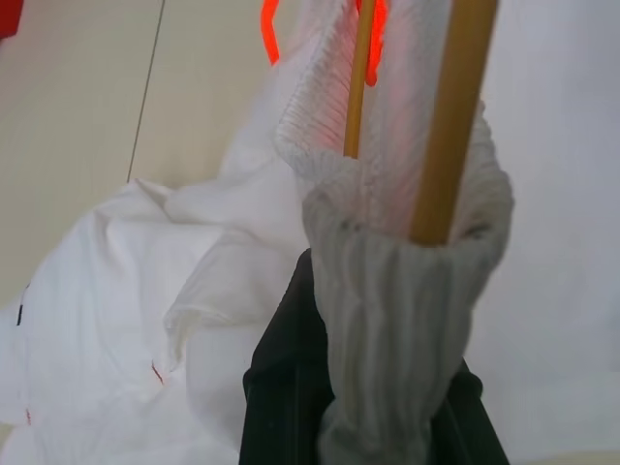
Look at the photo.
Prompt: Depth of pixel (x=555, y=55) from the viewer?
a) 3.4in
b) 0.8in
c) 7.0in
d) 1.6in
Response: c)

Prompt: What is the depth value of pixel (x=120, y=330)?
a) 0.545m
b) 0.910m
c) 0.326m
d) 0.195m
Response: d)

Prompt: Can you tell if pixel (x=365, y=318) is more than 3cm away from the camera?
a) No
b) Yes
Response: b)

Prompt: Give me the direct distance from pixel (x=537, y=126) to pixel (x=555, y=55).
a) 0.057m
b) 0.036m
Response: b)

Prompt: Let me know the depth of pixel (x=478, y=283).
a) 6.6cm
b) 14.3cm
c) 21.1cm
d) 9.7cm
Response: a)

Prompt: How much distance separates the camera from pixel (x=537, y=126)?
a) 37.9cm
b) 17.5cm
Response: b)

